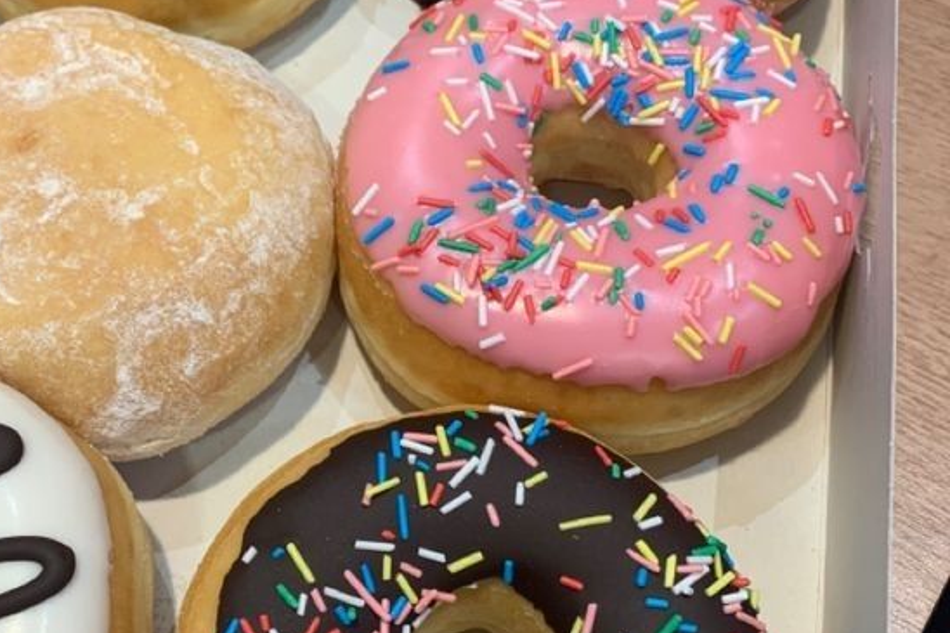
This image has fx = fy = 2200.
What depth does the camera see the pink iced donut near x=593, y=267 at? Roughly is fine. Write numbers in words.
thirteen inches

